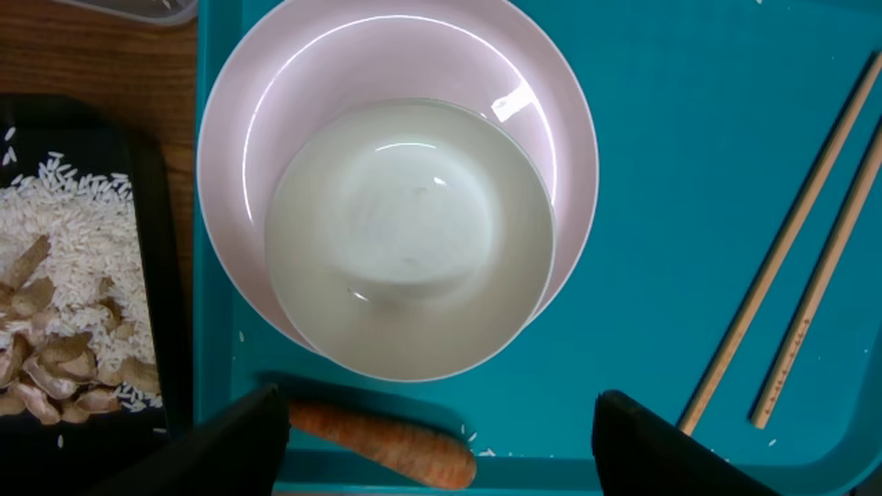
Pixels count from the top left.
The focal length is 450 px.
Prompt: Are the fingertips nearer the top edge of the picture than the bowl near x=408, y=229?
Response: no

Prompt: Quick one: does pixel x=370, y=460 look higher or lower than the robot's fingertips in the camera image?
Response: lower

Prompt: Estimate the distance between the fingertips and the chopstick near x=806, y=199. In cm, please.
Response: 27.0

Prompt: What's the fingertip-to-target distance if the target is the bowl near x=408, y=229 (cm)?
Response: 14.5

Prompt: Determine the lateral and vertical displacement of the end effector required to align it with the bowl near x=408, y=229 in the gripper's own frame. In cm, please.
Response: left: 1.7, down: 2.1

